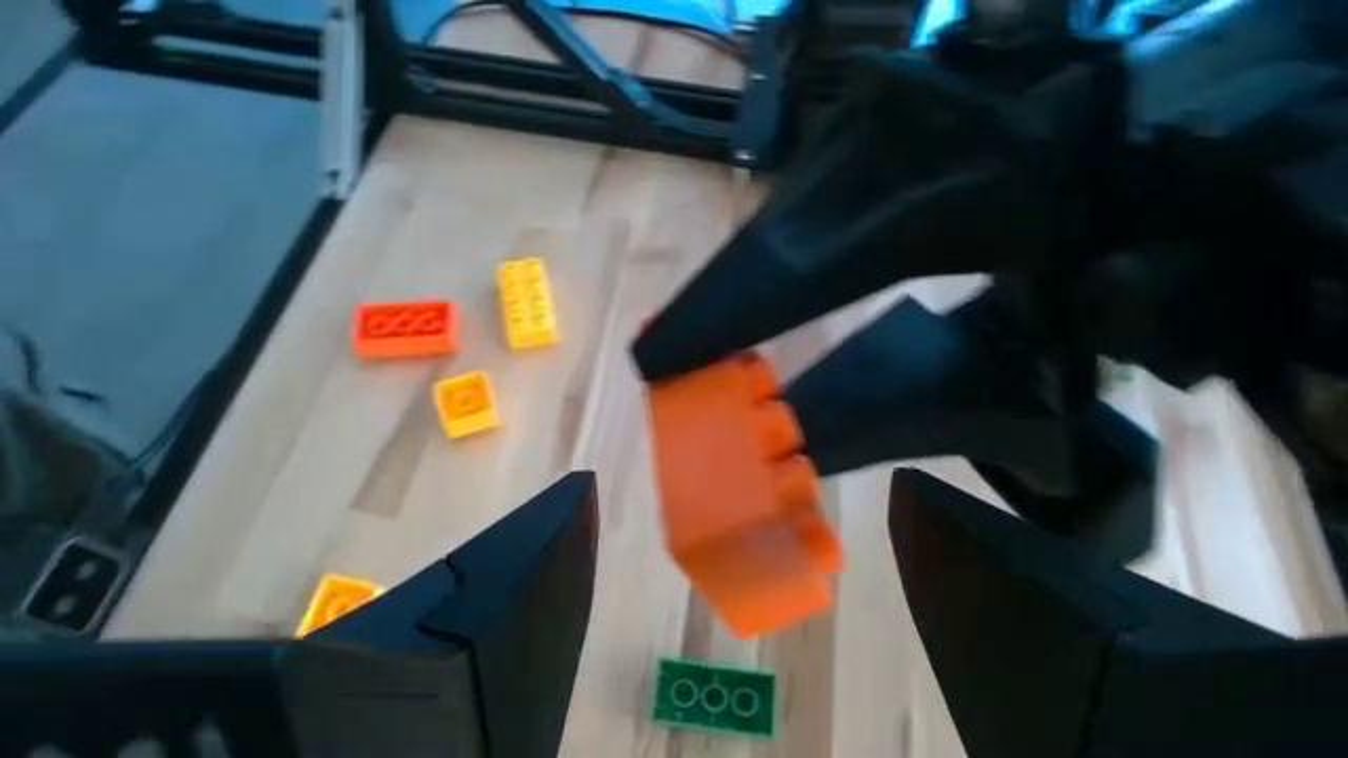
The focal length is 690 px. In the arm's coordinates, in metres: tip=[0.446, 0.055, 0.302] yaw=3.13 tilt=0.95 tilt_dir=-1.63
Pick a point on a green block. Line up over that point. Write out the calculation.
Green block: pixel (719, 697)
Going straight down, the gripper lands at: (751, 504)
Offset right in the image ≈ 0.023 m (measured in the arm's xy plane; from this camera angle, the point appears left of the landing spot)
Offset up in the image ≈ 0.015 m (measured in the arm's xy plane; from this camera angle, the point appears below the landing spot)
Image right, in the arm's axes = (cos(yaw), sin(yaw)) = (cos(3.13), sin(3.13)) = (-1.000, 0.012)
Image up, in the arm's axes = (-sin(yaw), cos(yaw)) = (-0.012, -1.000)
Move = offset right * image right + offset up * image up = 0.023 * (-1.000, 0.012) + 0.015 * (-0.012, -1.000) = (-0.023, -0.015) m
New position = tip + move = (0.446, 0.055) + (-0.023, -0.015) = (0.423, 0.040) m
Length of the move = sqrt((-0.023)^2 + (-0.015)^2) = 0.027 m
Already lined up (within 0.02 m)? 0.027 >= 0.02, so no
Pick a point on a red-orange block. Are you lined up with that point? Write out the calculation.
Red-orange block: pixel (405, 329)
Going straight down, the gripper lands at: (751, 504)
Offset right in the image ≈ -0.184 m
Offset up in the image ≈ 0.235 m
Image right, in the arm's axes = (cos(yaw), sin(yaw)) = (cos(3.13), sin(3.13)) = (-1.000, 0.012)
Image up, in the arm's axes = (-sin(yaw), cos(yaw)) = (-0.012, -1.000)
Move = offset right * image right + offset up * image up = -0.184 * (-1.000, 0.012) + 0.235 * (-0.012, -1.000) = (0.181, -0.237) m
New position = tip + move = (0.446, 0.055) + (0.181, -0.237) = (0.627, -0.182) m
Length of the move = sqrt(0.181^2 + (-0.237)^2) = 0.298 m
Lined up (within 0.02 m)? 0.298 >= 0.02, so no
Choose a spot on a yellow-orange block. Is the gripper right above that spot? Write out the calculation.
Yellow-orange block: pixel (466, 403)
Going straight down, the gripper lands at: (751, 504)
Offset right in the image ≈ -0.136 m
Offset up in the image ≈ 0.184 m
Image right, in the arm's axes = (cos(yaw), sin(yaw)) = (cos(3.13), sin(3.13)) = (-1.000, 0.012)
Image up, in the arm's axes = (-sin(yaw), cos(yaw)) = (-0.012, -1.000)
Move = offset right * image right + offset up * image up = -0.136 * (-1.000, 0.012) + 0.184 * (-0.012, -1.000) = (0.134, -0.186) m
New position = tip + move = (0.446, 0.055) + (0.134, -0.186) = (0.580, -0.131) m
Length of the move = sqrt(0.134^2 + (-0.186)^2) = 0.229 m
Lined up (within 0.02 m)? 0.229 >= 0.02, so no
